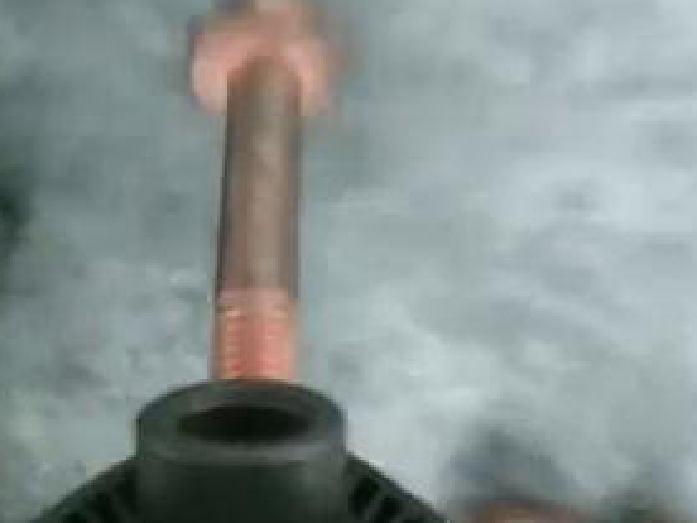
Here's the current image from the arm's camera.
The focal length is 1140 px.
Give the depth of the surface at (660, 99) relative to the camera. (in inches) 5.9 inches.
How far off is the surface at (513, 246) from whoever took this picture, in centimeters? 15.2 centimeters.
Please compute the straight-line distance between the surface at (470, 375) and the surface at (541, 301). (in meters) 0.014 meters.
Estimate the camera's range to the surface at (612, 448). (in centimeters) 15.4 centimeters.
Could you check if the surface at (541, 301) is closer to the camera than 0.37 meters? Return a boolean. True
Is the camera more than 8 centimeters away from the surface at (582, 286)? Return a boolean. True
